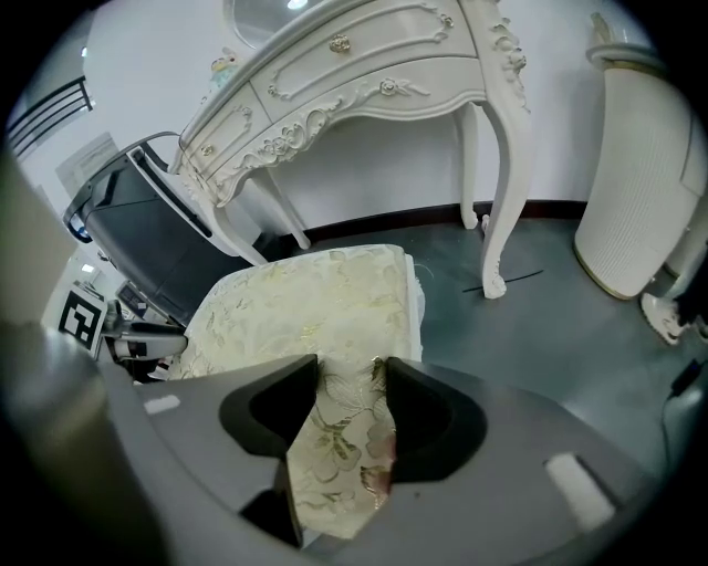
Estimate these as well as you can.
What is the true 3D distance from pixel x=240, y=221 to pixel x=341, y=169? Report lengths in centimetres. Reply in plain English.
=> I'd say 61.5 cm.
Of pixel x=331, y=242 and pixel x=341, y=169, is the latter farther from the camera? Reply YES or NO.
=> NO
Check whether the distance from the camera to pixel x=345, y=148 exceeds 30 cm. Reply YES or NO.
=> YES
what depth is pixel x=415, y=232 at
Report lengths in centimetres. Reply in plain English.
=> Depth: 80.2 cm.
How far from the camera would you say pixel x=488, y=173 is? Report lengths in centimetres. Reply in plain English.
=> The camera is 51.7 cm from pixel x=488, y=173.
